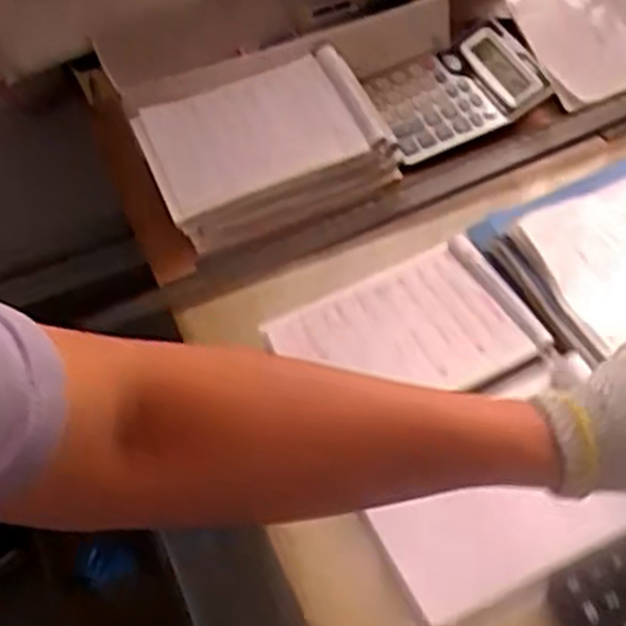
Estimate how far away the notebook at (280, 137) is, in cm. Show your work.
Edges: (158, 190), (378, 111)
Physical span ~ 20.2 cm
Span in the image = sqrt((378 - 158)**2 + (190 - 111)**2) = 234 px
Focal length ~ 900 px
Distance from the camera = focal length * physical span / span in the image = 900 * 20.2 / 234 = 77.7 cm
